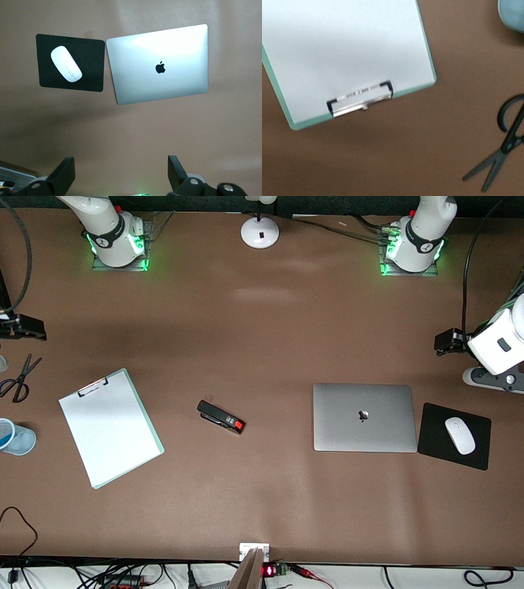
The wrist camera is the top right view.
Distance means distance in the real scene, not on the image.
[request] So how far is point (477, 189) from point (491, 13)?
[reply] Just about 265 mm.
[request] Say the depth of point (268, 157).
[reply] Looks like 544 mm.
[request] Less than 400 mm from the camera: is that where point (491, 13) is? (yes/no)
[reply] No.
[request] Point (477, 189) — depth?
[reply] Approximately 606 mm.
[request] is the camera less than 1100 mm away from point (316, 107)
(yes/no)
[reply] Yes.
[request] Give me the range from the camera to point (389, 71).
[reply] 530 mm, roughly.
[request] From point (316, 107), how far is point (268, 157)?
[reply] About 113 mm apart.
